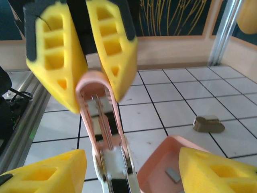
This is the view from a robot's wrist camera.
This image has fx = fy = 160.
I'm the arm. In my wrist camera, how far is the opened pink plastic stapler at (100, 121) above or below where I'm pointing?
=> Up by 1.2 centimeters
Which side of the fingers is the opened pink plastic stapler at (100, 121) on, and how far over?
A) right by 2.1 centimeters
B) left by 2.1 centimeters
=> B)
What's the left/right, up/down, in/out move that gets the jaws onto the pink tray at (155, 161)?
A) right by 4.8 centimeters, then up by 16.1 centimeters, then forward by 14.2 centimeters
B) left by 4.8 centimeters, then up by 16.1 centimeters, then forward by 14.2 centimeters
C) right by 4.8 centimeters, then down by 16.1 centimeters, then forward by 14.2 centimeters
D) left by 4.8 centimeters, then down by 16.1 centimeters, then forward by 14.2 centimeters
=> C)
